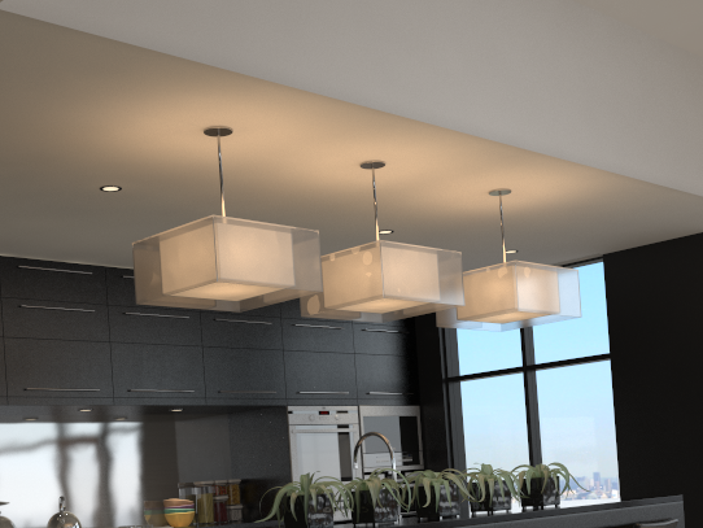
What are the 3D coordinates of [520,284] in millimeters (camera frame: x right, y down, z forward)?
(840, 102, 5723)

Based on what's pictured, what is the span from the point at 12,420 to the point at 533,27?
415cm

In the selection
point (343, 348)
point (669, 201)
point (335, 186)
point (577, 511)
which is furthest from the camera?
point (343, 348)

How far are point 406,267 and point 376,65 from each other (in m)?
0.88

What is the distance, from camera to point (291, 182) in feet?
18.9

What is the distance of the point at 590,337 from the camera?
27.0ft

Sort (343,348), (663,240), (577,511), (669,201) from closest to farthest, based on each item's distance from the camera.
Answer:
(577,511)
(669,201)
(663,240)
(343,348)

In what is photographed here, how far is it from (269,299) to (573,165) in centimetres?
176

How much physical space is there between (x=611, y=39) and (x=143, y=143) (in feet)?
8.41

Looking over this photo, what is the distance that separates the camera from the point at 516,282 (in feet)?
18.7

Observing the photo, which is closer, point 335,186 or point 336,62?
point 336,62

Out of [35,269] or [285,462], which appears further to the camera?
[285,462]

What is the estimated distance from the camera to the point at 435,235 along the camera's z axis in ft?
23.5

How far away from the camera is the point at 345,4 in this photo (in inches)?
187

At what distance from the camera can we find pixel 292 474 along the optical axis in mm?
8126

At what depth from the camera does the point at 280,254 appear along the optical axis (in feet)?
15.2

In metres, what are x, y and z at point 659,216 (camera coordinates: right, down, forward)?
(1.86, -0.29, 7.01)

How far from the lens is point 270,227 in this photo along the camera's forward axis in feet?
15.2

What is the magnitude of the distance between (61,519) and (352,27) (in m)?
3.78

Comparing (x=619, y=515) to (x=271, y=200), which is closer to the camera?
(x=619, y=515)

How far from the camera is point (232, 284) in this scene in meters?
4.65

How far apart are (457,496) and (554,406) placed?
3.51 meters

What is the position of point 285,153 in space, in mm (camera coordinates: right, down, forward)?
(-289, -480, 5282)
